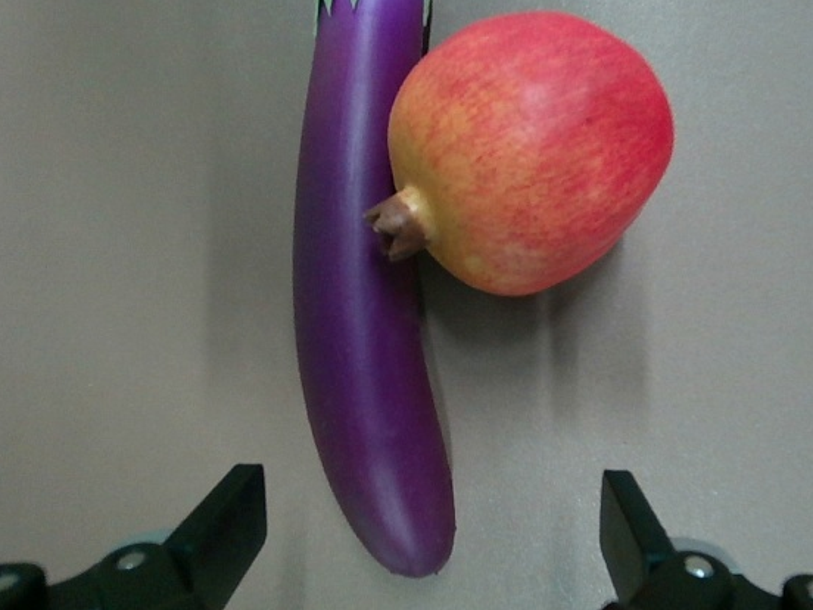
Passing an item from the spot of the red fruit located at (532, 133) to the spot of the eggplant, which image direction does it move: right or left?
left
If the red fruit located at (532, 133) is handed over to where the eggplant sits, which way does it travel in the image, left or right?
left
